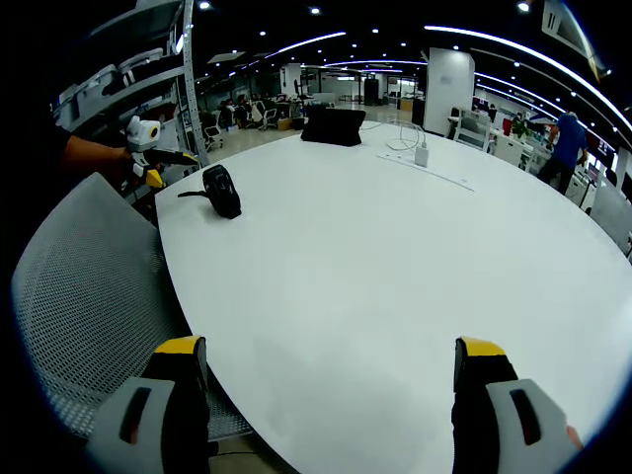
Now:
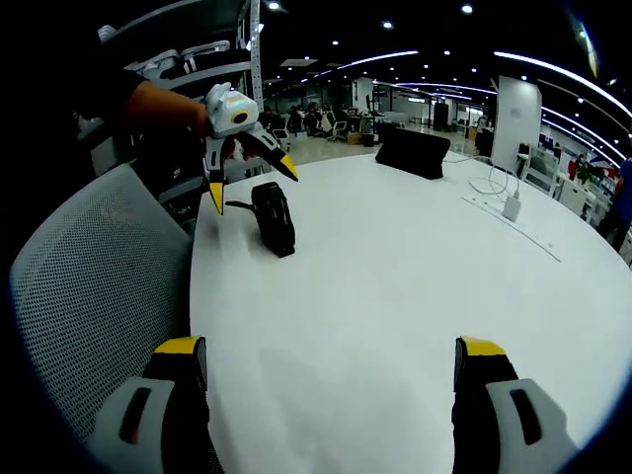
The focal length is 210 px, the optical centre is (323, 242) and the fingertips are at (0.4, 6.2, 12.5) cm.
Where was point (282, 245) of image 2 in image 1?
[231, 209]
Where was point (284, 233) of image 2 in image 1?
[231, 200]
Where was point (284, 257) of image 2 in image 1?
[235, 218]
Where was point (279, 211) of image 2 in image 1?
[226, 184]
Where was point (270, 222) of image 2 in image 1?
[220, 196]
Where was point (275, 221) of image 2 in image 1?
[223, 193]
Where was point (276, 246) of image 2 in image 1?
[227, 211]
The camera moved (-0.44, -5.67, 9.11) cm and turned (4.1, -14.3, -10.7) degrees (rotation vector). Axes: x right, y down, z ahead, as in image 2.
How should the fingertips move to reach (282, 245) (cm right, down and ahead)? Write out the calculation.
Match in image 1: (231, 209)
Lens distortion: too large to triangulate
Depth by eye ≈ 28.6 cm
Right of the camera = (x - centre x) * depth / focal length = (282 - 323) * 28.6 / 210 = -5.6 cm
Down from the camera = (y - centre y) * depth / focal length = (245 - 242) * 28.6 / 210 = 0.4 cm
From the fingertips = (right, down, depth) - fingertips = (-5.6, 0.4, 28.6) - (0.4, 6.2, 12.5) = (-6.0, -5.8, 16.1) cm
Between the fingers? no
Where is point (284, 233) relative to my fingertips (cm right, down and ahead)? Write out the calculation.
Match in image 1: (231, 200)
Lens distortion: too large to triangulate
Depth by eye ≈ 28.3 cm
Right of the camera = (x - centre x) * depth / focal length = (284 - 323) * 28.3 / 210 = -5.3 cm
Down from the camera = (y - centre y) * depth / focal length = (233 - 242) * 28.3 / 210 = -1.2 cm
From the fingertips = (right, down, depth) - fingertips = (-5.3, -1.2, 28.3) - (0.4, 6.2, 12.5) = (-5.7, -7.4, 15.8) cm
Between the fingers? no
